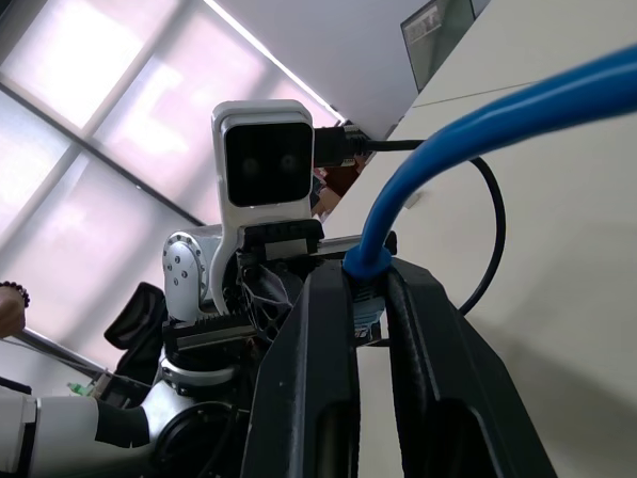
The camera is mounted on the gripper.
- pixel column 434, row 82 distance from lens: 72.6 centimetres
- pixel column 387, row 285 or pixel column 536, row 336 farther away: pixel column 536, row 336
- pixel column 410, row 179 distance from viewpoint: 6.8 centimetres
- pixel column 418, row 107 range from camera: 72.5 centimetres
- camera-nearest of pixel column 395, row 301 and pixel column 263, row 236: pixel column 395, row 301
